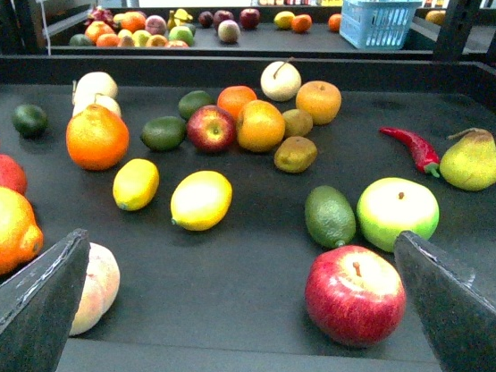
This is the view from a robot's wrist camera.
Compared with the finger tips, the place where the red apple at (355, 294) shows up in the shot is lower.
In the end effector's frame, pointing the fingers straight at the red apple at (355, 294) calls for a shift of 4.3 inches right and 6.4 inches down.
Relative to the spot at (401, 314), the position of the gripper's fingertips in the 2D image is higher.
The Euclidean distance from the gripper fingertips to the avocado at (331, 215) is 13.3 inches.
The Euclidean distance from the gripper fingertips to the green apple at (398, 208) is 14.0 inches.
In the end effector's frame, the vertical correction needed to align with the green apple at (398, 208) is 6.7 inches down.
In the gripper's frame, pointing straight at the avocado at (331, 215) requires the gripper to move down.
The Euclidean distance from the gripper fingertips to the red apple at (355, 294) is 9.0 inches.
